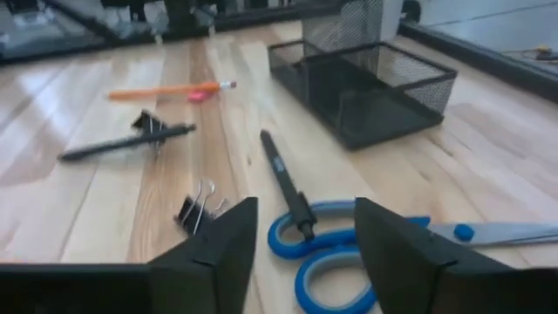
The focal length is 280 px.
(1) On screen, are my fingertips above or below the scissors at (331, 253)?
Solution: above
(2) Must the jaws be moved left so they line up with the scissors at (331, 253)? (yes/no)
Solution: no
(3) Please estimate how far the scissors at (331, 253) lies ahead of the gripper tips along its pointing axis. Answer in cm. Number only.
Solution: 3.4
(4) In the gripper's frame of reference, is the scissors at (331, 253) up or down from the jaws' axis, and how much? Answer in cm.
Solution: down 5.0
